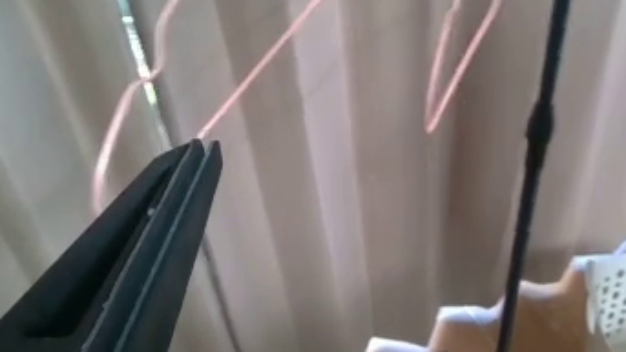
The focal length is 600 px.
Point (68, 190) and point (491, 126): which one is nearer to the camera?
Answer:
point (68, 190)
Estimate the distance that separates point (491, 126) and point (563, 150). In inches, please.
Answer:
8.4 inches
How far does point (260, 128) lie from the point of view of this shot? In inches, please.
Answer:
36.0 inches
